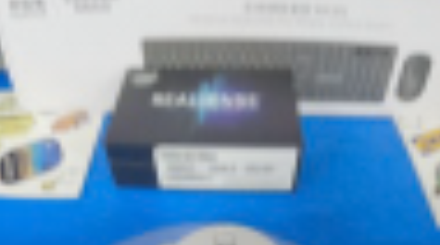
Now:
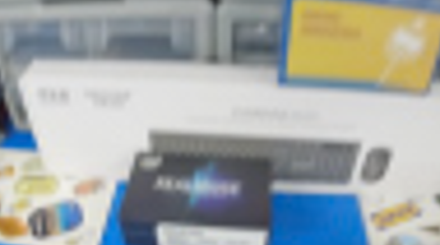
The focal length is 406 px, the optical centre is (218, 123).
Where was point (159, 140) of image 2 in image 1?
[155, 51]
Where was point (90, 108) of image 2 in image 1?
[70, 17]
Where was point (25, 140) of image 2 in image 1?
out of view
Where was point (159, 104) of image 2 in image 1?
[154, 3]
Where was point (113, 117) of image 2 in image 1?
[98, 27]
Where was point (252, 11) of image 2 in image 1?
out of view
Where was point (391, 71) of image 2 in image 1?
out of view
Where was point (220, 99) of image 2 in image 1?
out of view
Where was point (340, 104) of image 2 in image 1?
out of view
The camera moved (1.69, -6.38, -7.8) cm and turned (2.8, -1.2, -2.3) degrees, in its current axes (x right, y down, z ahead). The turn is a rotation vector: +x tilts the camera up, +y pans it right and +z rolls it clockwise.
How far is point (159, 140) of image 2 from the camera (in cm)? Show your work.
Match in image 1: (155, 51)
Lens distortion: small
With the camera's turn undone = (155, 51) rotated by (-2.8, 1.2, 2.3) degrees = (167, 69)
Disparity in y = 69 - 140 = -71 px
Pixels from centre = 69 - 123 = -54 px
Depth = (focal length · move down - pixels from centre · move ahead) / disparity = (406 · (-6.38) - (-54) · (-7.8)) / (-71) = (-2590.28 - 421.2) / (-71) = -3011.48 / (-71) = 42.4 cm
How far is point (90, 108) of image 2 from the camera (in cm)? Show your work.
Match in image 1: (70, 17)
Lens distortion: too large to triangulate
Estimated depth ≈ 40.6 cm
